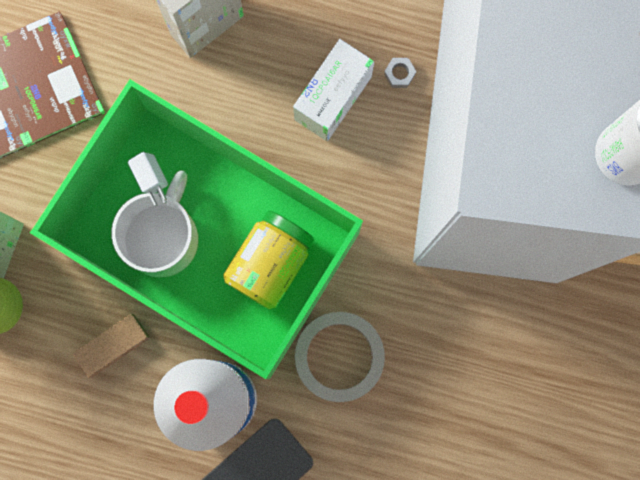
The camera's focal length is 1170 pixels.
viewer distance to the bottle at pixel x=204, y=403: 1.05 m.
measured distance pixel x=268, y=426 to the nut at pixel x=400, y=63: 0.46 m.
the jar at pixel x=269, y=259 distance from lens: 1.31 m.
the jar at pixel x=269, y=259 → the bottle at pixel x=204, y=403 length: 0.29 m.
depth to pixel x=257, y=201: 1.39 m.
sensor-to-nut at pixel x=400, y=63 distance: 1.40 m.
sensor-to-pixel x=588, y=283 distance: 1.38 m.
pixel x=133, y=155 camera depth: 1.39 m.
